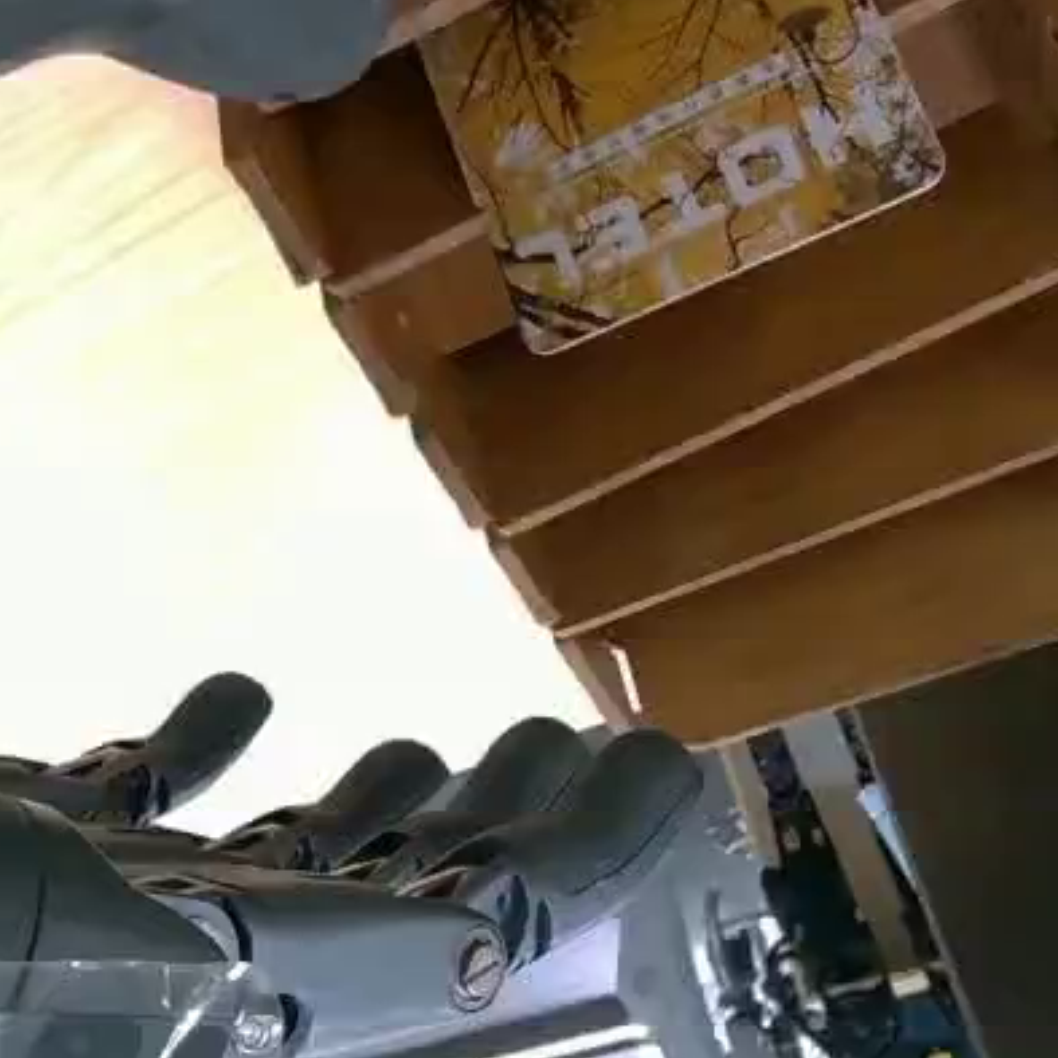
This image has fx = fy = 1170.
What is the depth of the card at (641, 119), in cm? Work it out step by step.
Real size ≈ 5.5 cm
Endpoints: (474, 194), (876, 16)
Size in pixels = √((876 − 474)² + (194 − 16)²) = 440 px
Distance = focal length × real size ÷ size in pixels = 1170 × 5.5 ÷ 440 = 14.6 cm
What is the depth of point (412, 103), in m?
0.177
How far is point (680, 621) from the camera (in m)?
0.229
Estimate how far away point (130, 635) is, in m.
0.442
